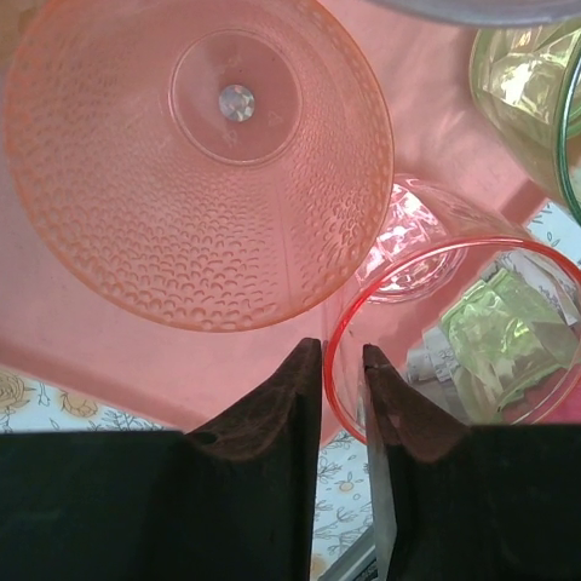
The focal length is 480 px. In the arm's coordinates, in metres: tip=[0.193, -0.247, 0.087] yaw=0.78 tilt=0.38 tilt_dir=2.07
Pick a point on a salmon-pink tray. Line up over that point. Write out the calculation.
Salmon-pink tray: pixel (28, 317)
Where the gripper would land: (323, 251)
Error right in the image: about -0.138 m
Error up in the image: about -0.025 m
Image right, in the arm's axes = (cos(yaw), sin(yaw)) = (cos(0.78), sin(0.78)) = (0.711, 0.703)
Image up, in the arm's axes = (-sin(yaw), cos(yaw)) = (-0.703, 0.711)
Move = error right * image right + error up * image up = -0.138 * (0.711, 0.703) + (-0.025) * (-0.703, 0.711) = (-0.081, -0.115) m
New position = tip + move = (0.193, -0.247) + (-0.081, -0.115) = (0.112, -0.362) m
Distance to move = sqrt((-0.081)^2 + (-0.115)^2) = 0.141 m
Lined up already (within 0.02 m)? 0.141 >= 0.02, so no
